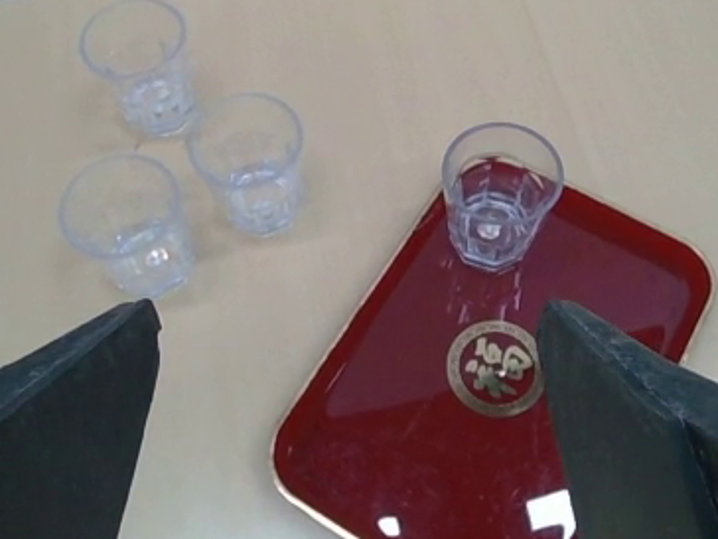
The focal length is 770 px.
Operator: Turned upside down by a half turn, would the image show the gold emblem in its right half?
Robot: No
Operator: If the gold emblem must end up exactly halfway across the photo, which way does it travel, left or right?
Robot: Left
